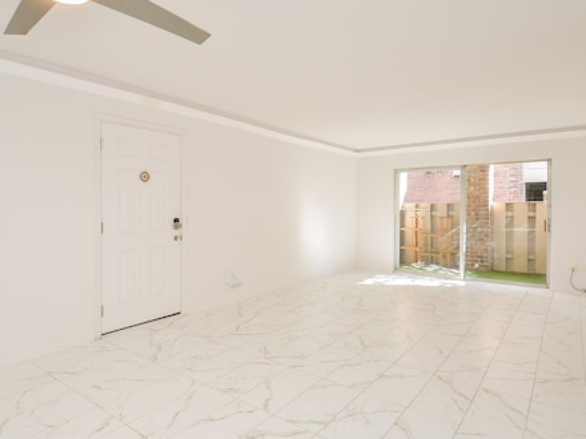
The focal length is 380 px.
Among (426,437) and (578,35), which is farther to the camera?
(578,35)

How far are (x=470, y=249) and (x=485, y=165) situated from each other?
1699 mm

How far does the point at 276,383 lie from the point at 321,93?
8.80 feet

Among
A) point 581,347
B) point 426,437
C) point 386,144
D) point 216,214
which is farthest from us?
point 386,144

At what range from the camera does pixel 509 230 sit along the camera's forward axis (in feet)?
22.7

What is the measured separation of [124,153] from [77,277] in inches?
48.2

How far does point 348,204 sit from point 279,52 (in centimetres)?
462

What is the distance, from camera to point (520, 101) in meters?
4.14

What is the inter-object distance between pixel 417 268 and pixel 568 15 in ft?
17.9

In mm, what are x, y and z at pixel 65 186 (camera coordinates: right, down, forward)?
(-1941, -278, 3177)

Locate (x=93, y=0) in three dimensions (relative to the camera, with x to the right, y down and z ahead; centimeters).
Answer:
(-87, -95, 162)

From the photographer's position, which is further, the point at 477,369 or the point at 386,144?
the point at 386,144

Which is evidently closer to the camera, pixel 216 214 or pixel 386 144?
pixel 216 214

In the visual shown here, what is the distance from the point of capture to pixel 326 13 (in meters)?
2.27

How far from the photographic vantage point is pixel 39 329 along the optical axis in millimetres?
3025

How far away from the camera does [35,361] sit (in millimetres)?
2930

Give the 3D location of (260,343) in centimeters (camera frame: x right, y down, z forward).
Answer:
(-30, 111, 339)

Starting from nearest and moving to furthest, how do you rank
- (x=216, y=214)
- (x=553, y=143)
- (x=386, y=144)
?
(x=216, y=214), (x=553, y=143), (x=386, y=144)

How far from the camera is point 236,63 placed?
9.89 feet

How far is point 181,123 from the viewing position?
4146mm

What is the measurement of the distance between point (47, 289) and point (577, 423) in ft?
12.4

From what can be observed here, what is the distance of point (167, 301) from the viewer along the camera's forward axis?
4053mm

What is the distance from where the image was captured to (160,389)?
2530mm
